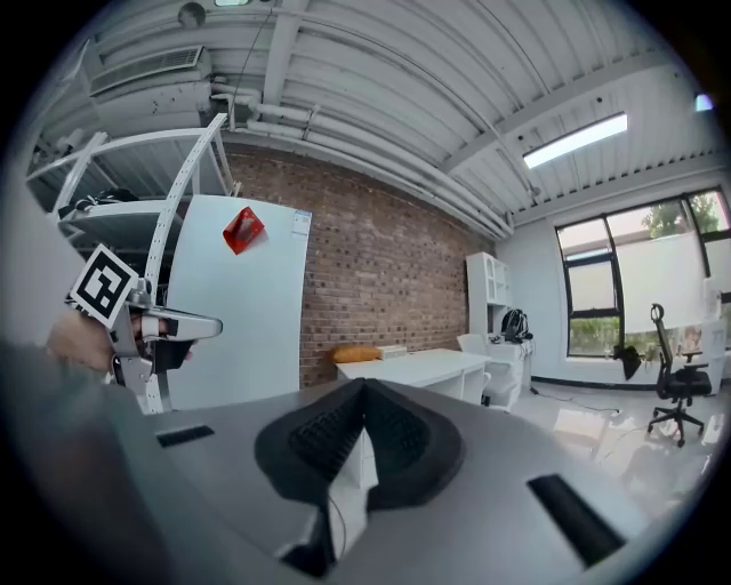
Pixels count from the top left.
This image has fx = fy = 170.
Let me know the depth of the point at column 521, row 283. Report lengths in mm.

Its depth is about 2376 mm.

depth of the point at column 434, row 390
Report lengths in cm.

It's roughly 134.4 cm from the lens.

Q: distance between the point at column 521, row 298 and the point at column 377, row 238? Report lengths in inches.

About 106.9 in, straight-line.

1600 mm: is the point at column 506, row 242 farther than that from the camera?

yes

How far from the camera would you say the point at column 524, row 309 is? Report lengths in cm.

Approximately 228.8 cm.

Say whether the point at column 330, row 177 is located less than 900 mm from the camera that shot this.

no

